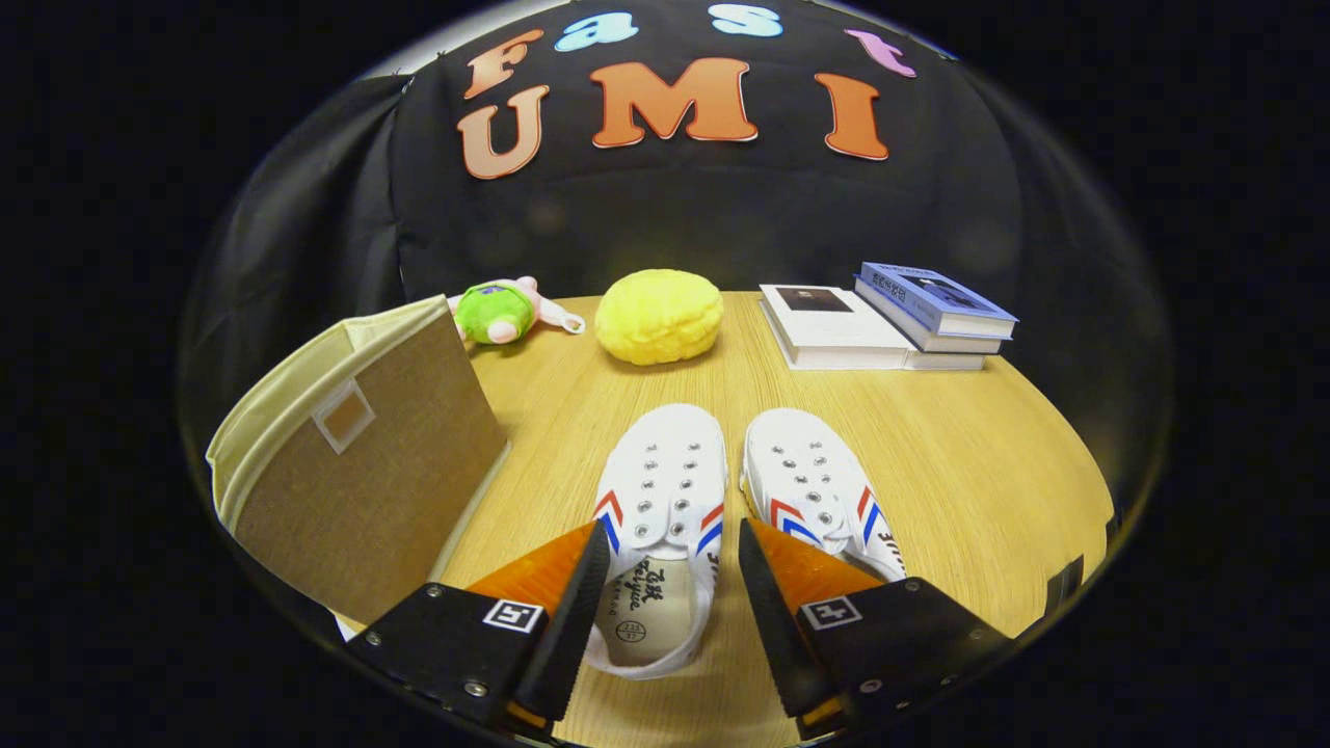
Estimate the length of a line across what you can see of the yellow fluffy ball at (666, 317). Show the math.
Physical size ≈ 14.7 cm
Edges: (595, 317), (720, 317)
Size in the image = 720 - 595 = 125 px
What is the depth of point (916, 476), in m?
0.227
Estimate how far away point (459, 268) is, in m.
0.783
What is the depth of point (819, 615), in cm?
6.2
